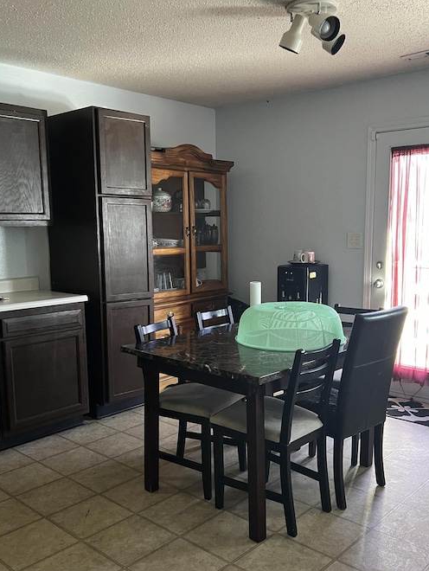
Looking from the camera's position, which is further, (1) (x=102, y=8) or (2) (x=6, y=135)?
(2) (x=6, y=135)

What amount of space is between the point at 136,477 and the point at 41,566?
832 millimetres

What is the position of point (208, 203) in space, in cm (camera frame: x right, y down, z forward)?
(-6, -72, 495)

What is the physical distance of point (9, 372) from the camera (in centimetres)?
338

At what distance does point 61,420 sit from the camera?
3.70 meters

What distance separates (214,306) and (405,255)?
66.3 inches

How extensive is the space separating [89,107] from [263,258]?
208 centimetres

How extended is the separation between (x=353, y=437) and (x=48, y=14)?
2.74 m

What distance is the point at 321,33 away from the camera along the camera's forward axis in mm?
2759

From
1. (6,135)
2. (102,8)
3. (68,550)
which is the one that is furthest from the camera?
(6,135)

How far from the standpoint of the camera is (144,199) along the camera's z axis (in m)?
4.07

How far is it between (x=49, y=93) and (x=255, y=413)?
2970 millimetres

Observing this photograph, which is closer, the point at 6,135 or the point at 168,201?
the point at 6,135

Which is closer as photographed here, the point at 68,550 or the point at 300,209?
the point at 68,550

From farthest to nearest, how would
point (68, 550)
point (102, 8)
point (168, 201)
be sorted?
point (168, 201)
point (102, 8)
point (68, 550)

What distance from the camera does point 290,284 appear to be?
14.8 ft

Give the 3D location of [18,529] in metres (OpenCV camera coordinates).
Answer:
(-0.89, 1.11, 2.51)

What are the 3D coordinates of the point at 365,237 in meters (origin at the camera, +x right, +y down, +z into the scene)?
(1.18, -0.37, 4.36)

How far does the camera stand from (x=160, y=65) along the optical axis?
12.7 ft

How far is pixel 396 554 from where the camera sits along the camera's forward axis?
7.32 feet

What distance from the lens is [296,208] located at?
4821 millimetres

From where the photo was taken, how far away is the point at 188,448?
11.2 feet

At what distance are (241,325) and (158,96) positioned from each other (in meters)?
2.78
